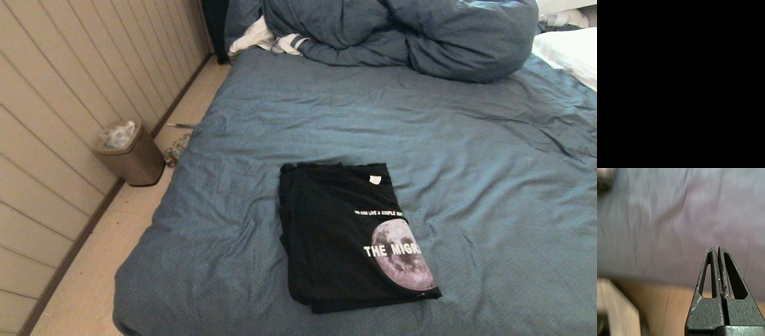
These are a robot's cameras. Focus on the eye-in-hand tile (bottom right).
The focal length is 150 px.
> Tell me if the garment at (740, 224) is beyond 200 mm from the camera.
Yes
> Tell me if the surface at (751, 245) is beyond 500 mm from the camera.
No
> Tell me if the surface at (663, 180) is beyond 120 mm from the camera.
Yes
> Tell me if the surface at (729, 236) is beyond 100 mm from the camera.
Yes
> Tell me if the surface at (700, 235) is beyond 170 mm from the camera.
Yes
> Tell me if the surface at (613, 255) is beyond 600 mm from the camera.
No
